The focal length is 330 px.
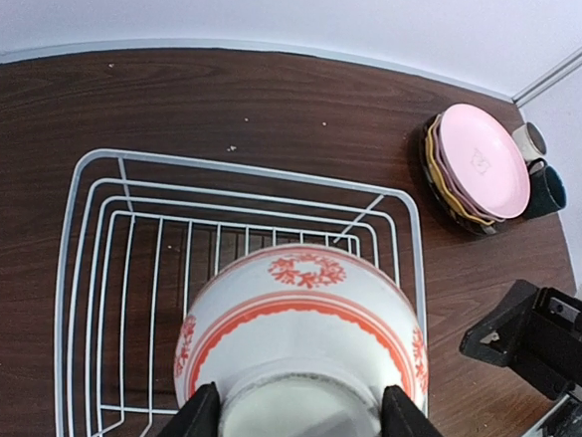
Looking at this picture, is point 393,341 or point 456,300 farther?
point 456,300

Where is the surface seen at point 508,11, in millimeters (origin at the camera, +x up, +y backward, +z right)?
(384, -445, 396)

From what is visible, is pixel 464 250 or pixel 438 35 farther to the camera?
pixel 438 35

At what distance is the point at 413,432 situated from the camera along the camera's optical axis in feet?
0.207

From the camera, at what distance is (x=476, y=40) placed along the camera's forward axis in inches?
20.68

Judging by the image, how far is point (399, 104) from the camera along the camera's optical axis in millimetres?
528

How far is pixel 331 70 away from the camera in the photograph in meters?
0.501

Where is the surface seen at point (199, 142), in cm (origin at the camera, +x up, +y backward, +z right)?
(9.1, -38.8, -11.0)

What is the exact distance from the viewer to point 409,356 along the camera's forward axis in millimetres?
108

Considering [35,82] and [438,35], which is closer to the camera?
[35,82]

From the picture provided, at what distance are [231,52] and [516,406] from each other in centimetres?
73.9

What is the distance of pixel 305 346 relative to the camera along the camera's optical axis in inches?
3.74

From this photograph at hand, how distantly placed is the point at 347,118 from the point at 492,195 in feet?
0.843

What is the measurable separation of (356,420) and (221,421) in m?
0.039

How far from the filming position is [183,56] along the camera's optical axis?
42.2 cm

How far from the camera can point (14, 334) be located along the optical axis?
252 mm

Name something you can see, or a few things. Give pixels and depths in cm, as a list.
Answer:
- bowl (302, 340): 9.6 cm
- dark green cup (548, 189): 48.1 cm

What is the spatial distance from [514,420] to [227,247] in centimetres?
55.1
